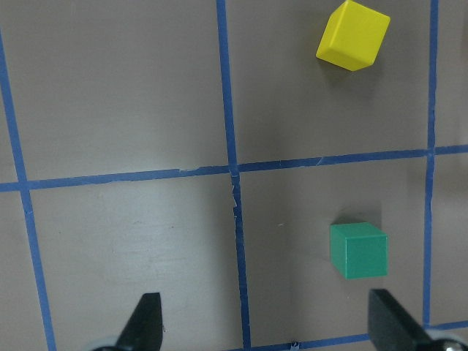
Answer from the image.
Q: Give me the in-plane correction for aiming the gripper at the yellow block near (356,28). I need it in cm. Leave out the unit. Use signs: + is right and up.
A: [+10.5, +18.3]
Q: Is the target, the green block near (358,244), left or right of where the fingers are?
A: right
Q: How far is the yellow block near (356,28) from where the picture was taken, in cm? Leave out the unit.
A: 33.5
Q: how far ahead of the gripper tips is the green block near (358,244) along its axis
I need it in cm. Leave out the unit.
A: 20.7
